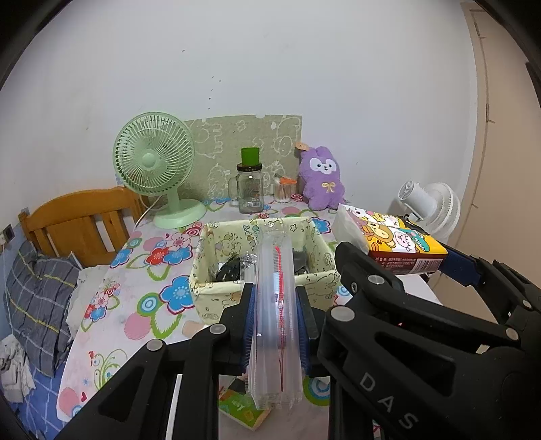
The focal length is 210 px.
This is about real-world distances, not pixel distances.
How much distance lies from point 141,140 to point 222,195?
378 millimetres

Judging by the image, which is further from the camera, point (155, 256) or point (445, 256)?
point (155, 256)

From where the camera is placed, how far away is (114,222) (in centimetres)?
65.1

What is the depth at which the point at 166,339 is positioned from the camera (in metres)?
0.27

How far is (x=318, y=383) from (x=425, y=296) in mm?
279

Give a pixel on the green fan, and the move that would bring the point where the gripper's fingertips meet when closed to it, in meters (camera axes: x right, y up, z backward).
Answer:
(154, 162), offset (-0.273, 0.205, -0.272)

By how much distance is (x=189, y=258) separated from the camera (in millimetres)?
436

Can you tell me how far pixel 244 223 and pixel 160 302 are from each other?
0.21m

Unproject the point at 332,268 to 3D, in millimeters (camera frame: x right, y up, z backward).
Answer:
(81, -43, -272)

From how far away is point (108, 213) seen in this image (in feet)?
2.06

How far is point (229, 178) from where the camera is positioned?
692 millimetres

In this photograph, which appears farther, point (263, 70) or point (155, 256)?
point (263, 70)

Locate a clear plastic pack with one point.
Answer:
[276,318]

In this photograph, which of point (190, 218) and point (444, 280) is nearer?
point (190, 218)

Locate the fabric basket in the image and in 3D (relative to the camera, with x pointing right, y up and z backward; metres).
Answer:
[216, 298], at (-0.070, -0.077, -0.245)

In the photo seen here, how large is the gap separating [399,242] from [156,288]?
0.40 m

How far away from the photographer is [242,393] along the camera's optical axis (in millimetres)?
188

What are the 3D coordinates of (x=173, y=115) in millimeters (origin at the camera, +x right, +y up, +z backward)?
(-322, 394, -537)

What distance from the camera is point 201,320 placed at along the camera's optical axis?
0.995ft

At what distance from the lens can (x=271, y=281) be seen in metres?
0.11
